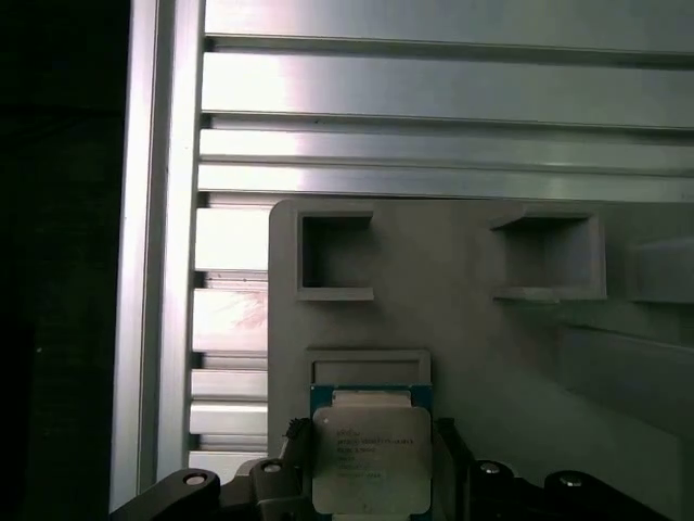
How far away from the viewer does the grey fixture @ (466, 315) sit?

0.208 metres

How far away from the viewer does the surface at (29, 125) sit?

1.026 metres

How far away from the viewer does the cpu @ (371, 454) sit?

0.153 metres

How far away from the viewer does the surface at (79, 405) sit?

1.014 metres

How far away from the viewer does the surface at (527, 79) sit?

0.219 metres

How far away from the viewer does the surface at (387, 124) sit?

0.218 metres

